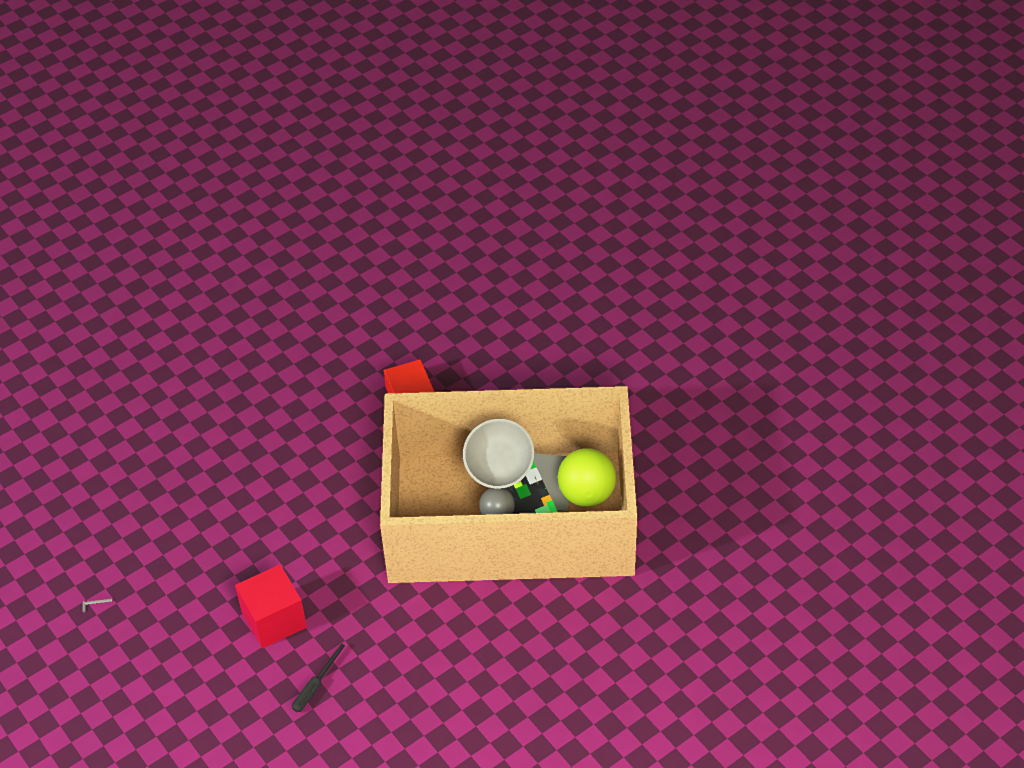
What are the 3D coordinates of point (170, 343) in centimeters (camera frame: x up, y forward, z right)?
(5.5, 253.0, -46.4)

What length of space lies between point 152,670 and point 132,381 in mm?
456

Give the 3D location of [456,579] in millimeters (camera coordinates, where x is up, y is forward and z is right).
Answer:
(-238, 2265, -67)

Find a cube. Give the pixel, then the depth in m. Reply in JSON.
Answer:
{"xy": [271, 606], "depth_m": 2.180}

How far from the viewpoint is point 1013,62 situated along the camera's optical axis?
9.367ft

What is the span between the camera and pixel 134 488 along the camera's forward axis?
7.782 ft

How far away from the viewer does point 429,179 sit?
8.935 feet

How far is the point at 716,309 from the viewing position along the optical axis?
2543 mm

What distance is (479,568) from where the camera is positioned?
224.8cm

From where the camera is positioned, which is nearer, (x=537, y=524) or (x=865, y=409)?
(x=537, y=524)

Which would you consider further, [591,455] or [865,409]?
[865,409]

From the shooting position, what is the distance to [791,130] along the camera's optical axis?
2.77 metres

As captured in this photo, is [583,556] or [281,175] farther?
[281,175]

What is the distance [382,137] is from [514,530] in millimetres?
828

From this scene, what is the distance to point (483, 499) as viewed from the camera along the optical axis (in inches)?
88.09

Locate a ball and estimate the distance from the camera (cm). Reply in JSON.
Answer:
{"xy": [496, 502], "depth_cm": 222.9}

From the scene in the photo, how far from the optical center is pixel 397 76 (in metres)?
2.87

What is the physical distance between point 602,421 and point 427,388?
24.0 centimetres

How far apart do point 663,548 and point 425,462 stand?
12.88 inches
